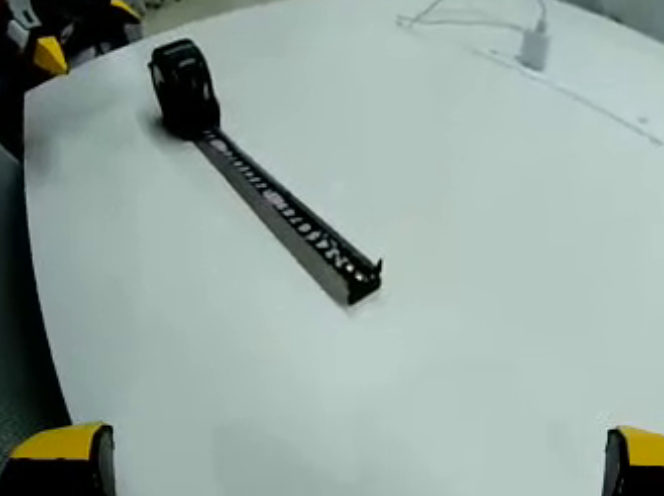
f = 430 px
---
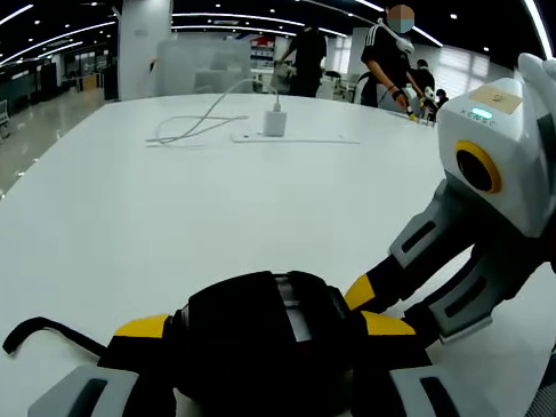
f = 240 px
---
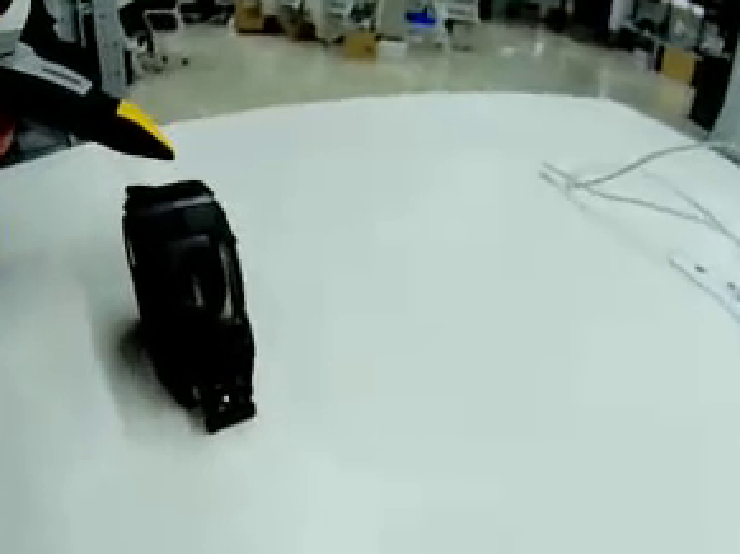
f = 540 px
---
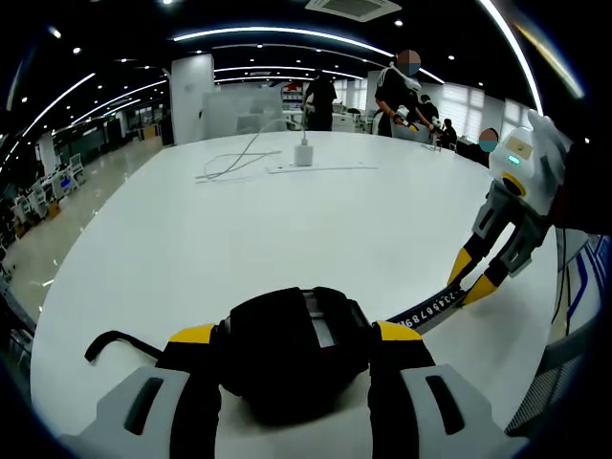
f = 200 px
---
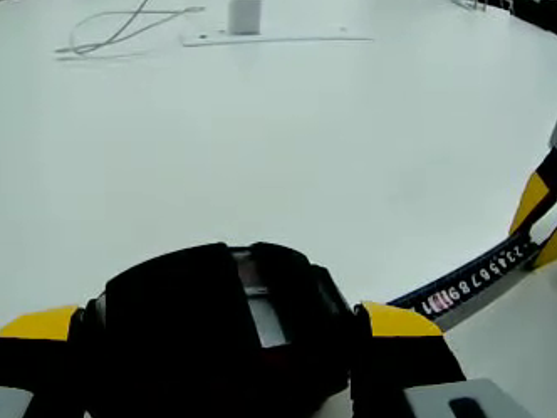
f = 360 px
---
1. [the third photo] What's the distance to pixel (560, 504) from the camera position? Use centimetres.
The depth is 19.6 cm.
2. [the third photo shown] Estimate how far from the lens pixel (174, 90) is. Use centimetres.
Pixel (174, 90) sits about 306.3 cm away.
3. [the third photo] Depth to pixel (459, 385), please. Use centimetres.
The depth is 24.5 cm.
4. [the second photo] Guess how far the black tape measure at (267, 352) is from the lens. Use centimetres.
The camera is 7.6 cm from the black tape measure at (267, 352).
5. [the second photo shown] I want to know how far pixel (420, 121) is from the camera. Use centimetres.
Around 114.2 cm.
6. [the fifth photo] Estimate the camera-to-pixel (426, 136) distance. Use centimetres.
Looks like 30.5 cm.
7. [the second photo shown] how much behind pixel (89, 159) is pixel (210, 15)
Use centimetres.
It's 411.1 cm deeper.
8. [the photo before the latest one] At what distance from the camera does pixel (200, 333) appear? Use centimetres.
8.4 cm.
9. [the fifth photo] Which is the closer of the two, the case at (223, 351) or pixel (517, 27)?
I'd say the case at (223, 351).
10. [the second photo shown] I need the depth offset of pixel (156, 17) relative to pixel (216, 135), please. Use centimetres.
It's 248.4 cm farther away.
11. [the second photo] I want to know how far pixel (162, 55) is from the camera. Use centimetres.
It's roughly 82.8 cm from the lens.
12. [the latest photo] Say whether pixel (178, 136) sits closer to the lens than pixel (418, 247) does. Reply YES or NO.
NO
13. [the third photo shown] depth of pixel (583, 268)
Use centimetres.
Depth: 34.3 cm.
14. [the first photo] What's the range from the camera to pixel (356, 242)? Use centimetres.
Roughly 26.4 cm.
